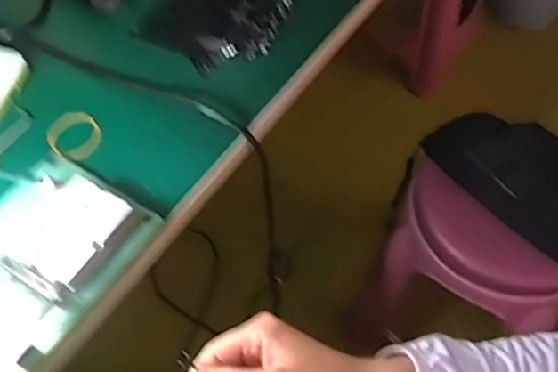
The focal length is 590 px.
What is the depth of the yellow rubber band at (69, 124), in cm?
51.4
